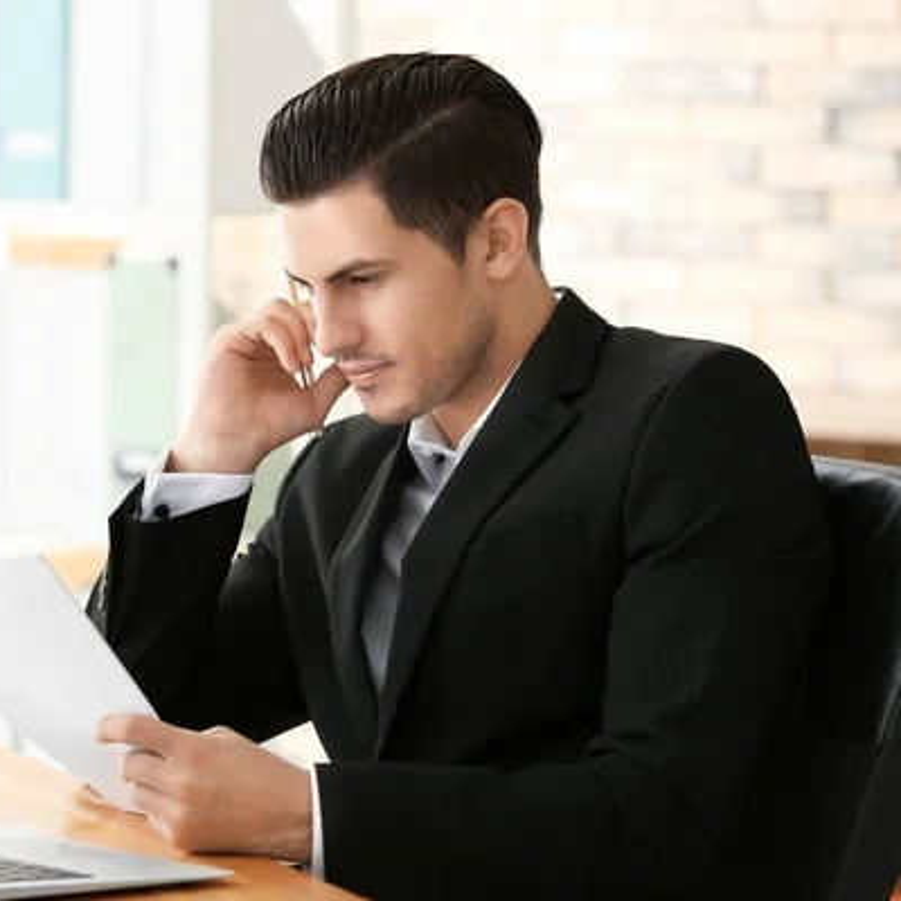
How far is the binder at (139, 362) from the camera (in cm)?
479.7
